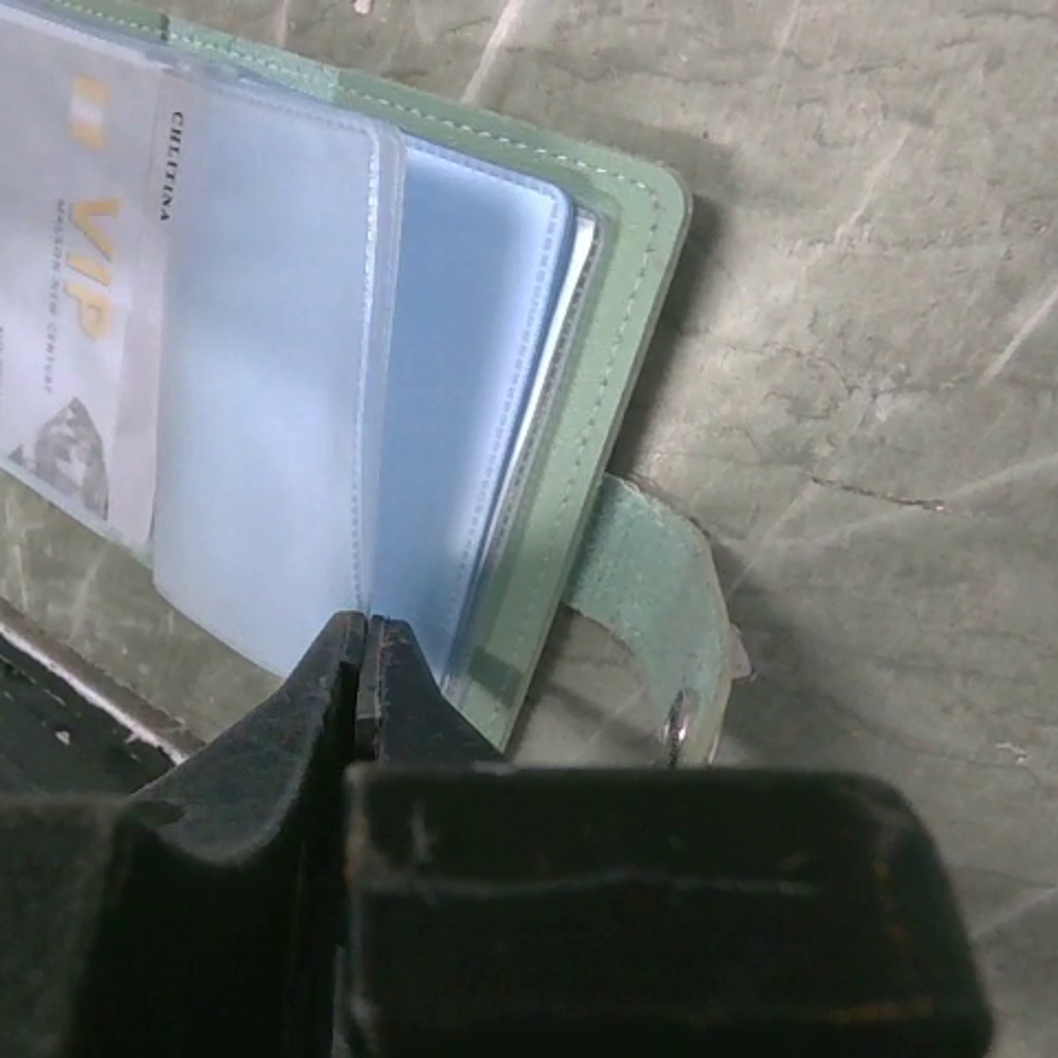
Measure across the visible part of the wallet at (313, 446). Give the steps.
Physical size ≈ 10.1 cm
Edge pixels: (249, 658), (421, 93)
Size in pixels = sqrt((421 - 249)^2 + (658 - 93)^2) = 591 px
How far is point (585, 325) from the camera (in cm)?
12.6
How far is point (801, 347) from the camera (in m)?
0.118
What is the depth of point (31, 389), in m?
0.197
